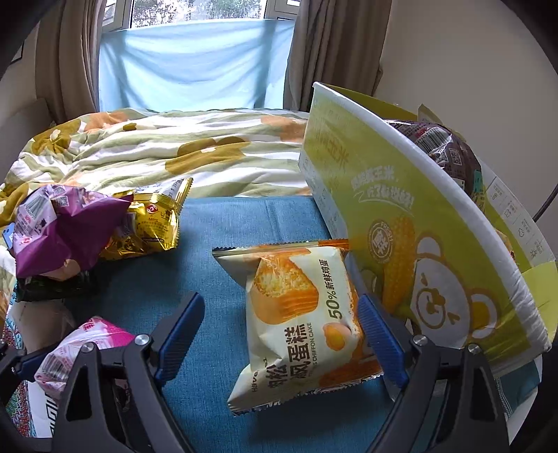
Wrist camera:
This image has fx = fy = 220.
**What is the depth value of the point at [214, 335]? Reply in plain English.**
It's about 0.138 meters away.

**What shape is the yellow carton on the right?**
Rectangular, like a box

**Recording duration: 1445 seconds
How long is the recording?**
1445 seconds

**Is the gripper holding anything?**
No, its jaws are open and it doesn't appear to be holding anything.

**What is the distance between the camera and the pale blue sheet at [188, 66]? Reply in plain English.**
That's 0.852 meters.

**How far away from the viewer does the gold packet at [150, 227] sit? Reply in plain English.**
The gold packet at [150, 227] sits about 0.139 meters away.

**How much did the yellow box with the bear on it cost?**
Can't tell from the photo

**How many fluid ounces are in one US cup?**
8 fluid ounces

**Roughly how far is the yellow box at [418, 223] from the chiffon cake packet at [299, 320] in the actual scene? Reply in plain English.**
Estimated: 0.075 meters.

